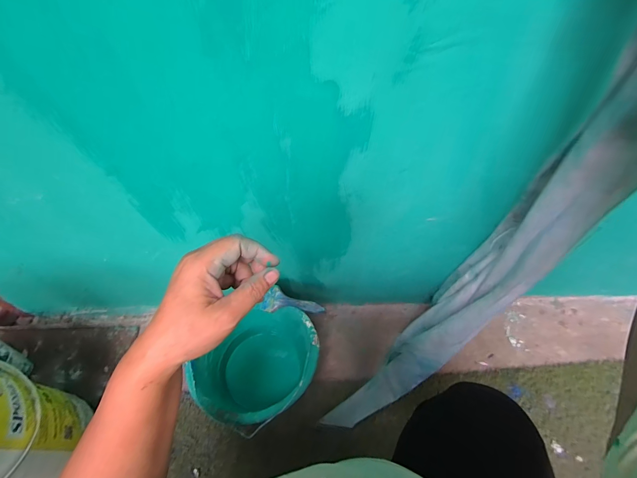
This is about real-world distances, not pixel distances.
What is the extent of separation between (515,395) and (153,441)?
0.717m

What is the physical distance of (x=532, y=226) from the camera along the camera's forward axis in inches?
16.41

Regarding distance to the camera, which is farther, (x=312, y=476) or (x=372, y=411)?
(x=372, y=411)

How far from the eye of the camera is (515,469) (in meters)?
0.360

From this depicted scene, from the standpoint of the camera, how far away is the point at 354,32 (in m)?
0.330

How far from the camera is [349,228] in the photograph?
0.582m

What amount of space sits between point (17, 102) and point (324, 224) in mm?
440

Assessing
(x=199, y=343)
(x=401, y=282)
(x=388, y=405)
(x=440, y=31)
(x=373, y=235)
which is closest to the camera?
(x=199, y=343)

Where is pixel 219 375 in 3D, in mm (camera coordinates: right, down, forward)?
(-212, 295, 691)

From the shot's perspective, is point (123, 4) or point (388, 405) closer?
point (123, 4)

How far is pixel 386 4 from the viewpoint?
310 millimetres

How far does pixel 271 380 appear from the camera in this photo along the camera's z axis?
0.704 m

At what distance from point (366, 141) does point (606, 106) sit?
0.814ft

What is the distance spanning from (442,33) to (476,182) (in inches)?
8.86

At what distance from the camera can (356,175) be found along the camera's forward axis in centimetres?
48.0

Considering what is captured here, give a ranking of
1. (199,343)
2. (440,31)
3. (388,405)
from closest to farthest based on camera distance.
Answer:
(199,343) < (440,31) < (388,405)

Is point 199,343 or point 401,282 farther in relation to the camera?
point 401,282

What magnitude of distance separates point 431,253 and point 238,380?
493 millimetres

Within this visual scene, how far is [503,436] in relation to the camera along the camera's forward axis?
1.240 feet

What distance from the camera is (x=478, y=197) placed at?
1.673 ft

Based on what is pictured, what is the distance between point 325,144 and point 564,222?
304 millimetres

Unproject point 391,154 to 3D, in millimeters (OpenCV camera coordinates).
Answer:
(101, -118, 449)

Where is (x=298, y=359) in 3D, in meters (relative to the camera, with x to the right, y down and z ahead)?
(-0.045, 0.267, 0.709)
